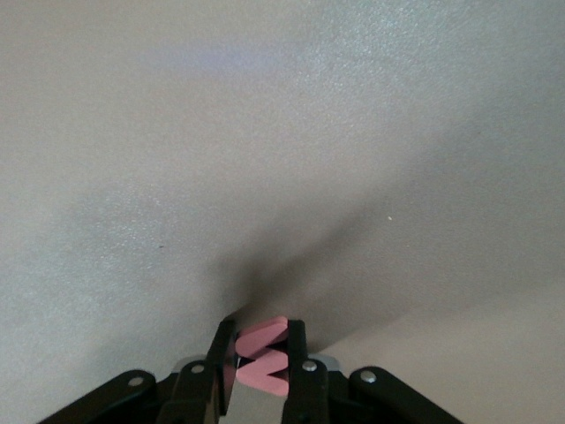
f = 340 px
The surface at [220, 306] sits 0.155m from the camera.
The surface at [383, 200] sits 0.145m from the camera.
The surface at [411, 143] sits 0.141m from the camera.
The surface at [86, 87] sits 0.138m from the camera.
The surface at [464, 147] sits 0.141m from the camera.
